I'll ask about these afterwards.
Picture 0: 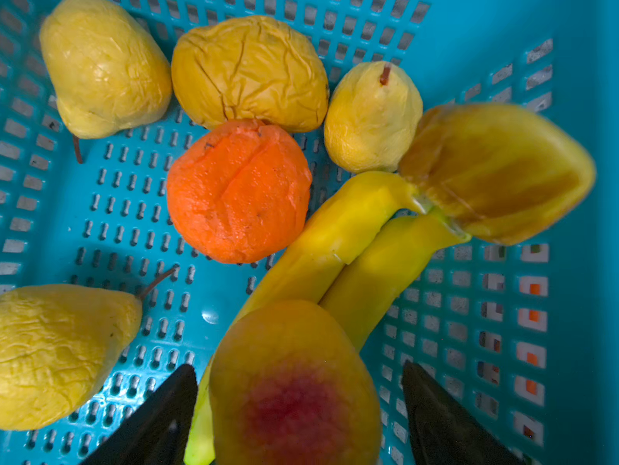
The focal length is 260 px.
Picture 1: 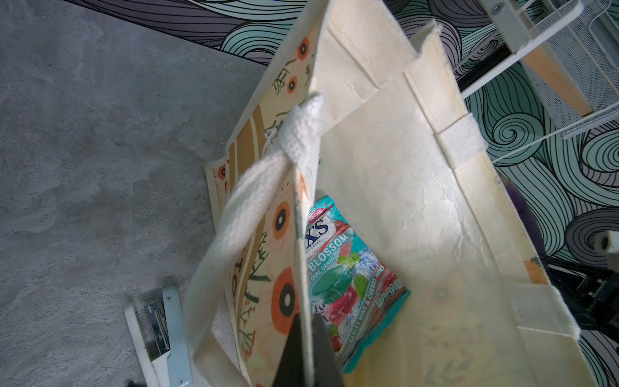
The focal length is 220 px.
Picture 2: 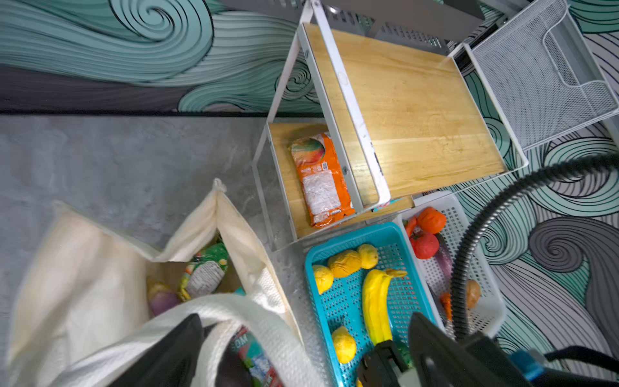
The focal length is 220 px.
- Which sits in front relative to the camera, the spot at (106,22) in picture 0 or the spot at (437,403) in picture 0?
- the spot at (437,403) in picture 0
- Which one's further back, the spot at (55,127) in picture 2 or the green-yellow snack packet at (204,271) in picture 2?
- It would be the spot at (55,127) in picture 2.
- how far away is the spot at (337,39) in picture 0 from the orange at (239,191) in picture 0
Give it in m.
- 0.100 m
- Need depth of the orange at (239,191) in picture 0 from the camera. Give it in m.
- 0.109 m or so.
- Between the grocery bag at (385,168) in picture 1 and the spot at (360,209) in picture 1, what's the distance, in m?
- Just about 0.067 m.
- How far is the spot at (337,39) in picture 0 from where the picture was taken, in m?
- Roughly 0.142 m from the viewpoint.
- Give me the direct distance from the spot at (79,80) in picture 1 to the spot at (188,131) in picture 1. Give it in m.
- Just about 0.148 m.
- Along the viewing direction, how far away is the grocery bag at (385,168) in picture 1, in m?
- That's 0.251 m.
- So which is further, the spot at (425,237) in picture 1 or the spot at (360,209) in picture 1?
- The spot at (360,209) in picture 1 lies farther out.
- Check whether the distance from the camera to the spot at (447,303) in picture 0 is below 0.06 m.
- No
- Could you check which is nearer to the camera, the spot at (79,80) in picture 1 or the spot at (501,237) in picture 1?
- The spot at (501,237) in picture 1 is nearer the lens.
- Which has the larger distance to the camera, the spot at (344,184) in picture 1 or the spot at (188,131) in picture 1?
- the spot at (188,131) in picture 1
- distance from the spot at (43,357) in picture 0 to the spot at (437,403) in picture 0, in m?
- Approximately 0.140 m.
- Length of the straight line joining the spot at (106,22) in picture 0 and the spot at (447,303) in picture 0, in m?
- 0.193 m
